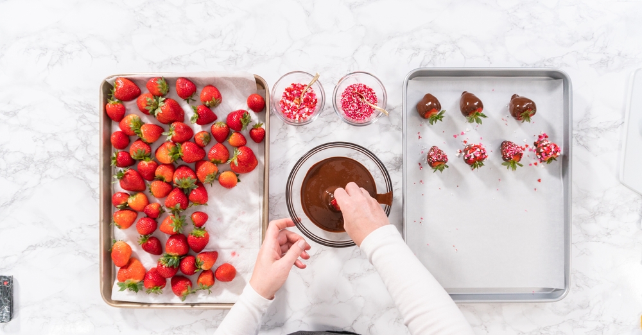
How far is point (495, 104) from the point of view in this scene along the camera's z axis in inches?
39.1

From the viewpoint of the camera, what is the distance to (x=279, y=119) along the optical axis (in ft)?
3.33

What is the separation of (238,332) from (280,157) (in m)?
0.47

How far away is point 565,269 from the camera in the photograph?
99 centimetres

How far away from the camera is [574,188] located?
3.45ft

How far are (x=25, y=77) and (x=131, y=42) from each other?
0.35 metres

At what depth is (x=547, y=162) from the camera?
0.97m

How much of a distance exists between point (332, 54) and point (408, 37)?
236mm

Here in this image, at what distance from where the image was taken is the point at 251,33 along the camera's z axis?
3.41 feet

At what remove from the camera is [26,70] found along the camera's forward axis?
106 centimetres

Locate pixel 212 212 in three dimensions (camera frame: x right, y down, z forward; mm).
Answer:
(-308, 129, 986)

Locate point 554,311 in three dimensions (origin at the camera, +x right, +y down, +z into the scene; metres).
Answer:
(0.71, 0.44, 1.06)

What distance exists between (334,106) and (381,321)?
2.15 feet

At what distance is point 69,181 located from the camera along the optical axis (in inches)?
41.4

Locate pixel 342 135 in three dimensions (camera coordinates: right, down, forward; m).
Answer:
(0.06, -0.10, 1.02)

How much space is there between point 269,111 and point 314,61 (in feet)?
0.69

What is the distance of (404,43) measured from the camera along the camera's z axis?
1.04 meters

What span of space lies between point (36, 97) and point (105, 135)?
0.31 m
